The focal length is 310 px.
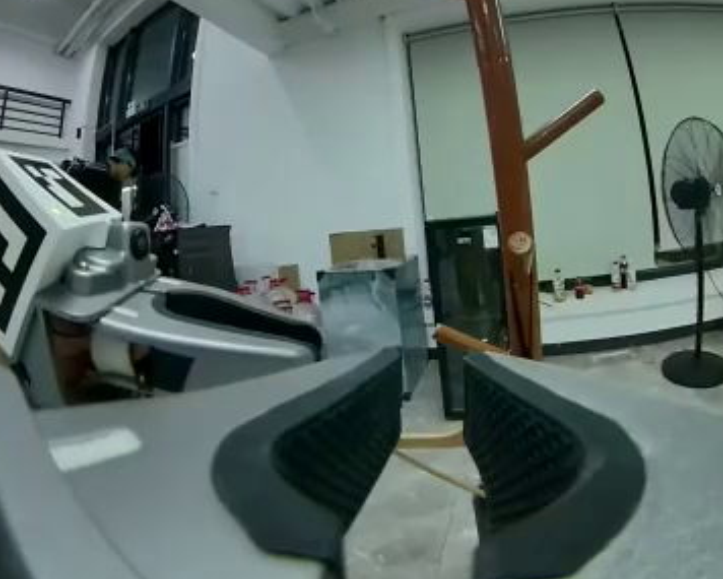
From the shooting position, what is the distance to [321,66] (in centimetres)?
207.4

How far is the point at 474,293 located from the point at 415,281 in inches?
26.66

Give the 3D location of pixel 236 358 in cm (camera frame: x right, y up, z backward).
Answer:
(-5.8, -3.3, -14.8)

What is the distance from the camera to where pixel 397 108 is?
6.302ft

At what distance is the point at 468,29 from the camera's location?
5.456 feet

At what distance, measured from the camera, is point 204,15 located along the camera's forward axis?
156.5 cm

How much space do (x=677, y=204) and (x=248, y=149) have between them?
10.411 feet

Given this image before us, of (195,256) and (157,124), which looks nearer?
(195,256)

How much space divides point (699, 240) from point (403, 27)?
2.46 m

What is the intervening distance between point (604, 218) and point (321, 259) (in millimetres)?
2133

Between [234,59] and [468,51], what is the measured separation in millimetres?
2231

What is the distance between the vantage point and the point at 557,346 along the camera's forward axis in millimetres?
1856

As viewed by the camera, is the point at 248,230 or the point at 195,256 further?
the point at 248,230

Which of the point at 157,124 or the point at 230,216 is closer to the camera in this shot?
the point at 230,216

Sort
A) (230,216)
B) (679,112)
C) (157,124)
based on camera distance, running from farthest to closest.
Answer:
(157,124) > (230,216) > (679,112)

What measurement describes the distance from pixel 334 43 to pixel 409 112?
89.6cm

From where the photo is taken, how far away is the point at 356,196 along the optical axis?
2225 mm

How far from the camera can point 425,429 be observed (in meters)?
1.55

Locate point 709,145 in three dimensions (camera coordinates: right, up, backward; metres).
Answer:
(1.715, 0.599, -0.807)

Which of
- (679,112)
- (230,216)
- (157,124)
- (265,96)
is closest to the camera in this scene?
(679,112)

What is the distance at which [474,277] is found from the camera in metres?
1.34

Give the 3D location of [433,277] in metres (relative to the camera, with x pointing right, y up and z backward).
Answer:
(0.331, 0.050, -1.418)

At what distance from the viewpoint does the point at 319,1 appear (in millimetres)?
1780
